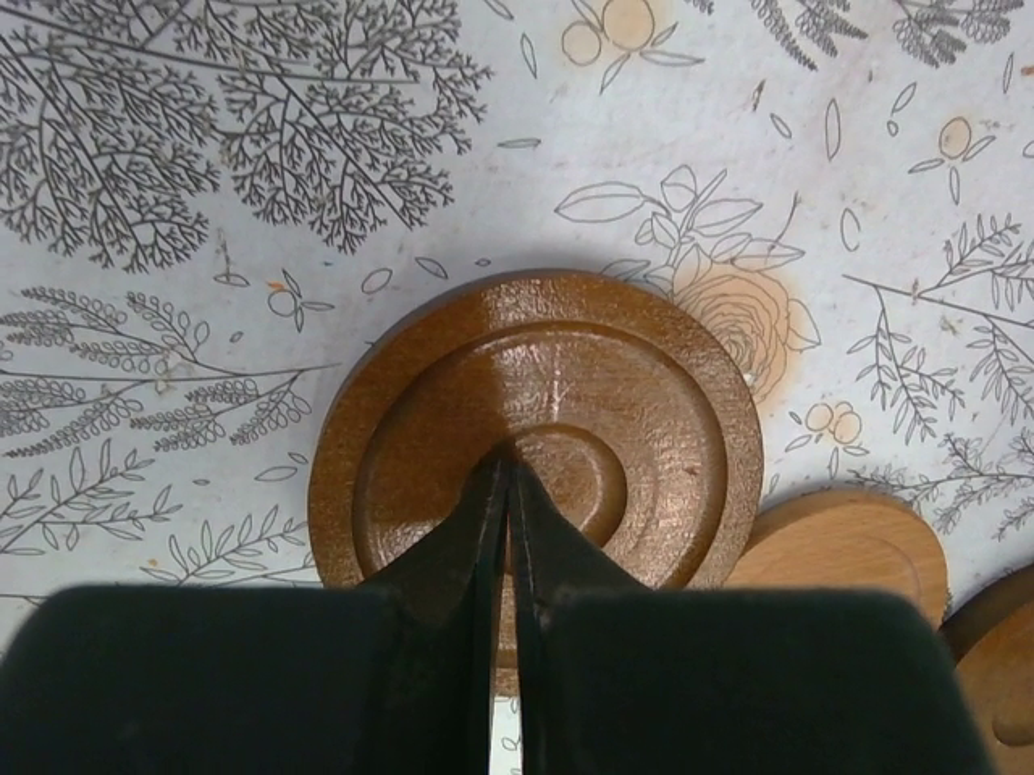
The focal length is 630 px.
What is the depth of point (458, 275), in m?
0.137
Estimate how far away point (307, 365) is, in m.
0.137
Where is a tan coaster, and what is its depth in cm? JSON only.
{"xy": [622, 402], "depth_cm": 14.6}
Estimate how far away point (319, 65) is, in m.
0.119
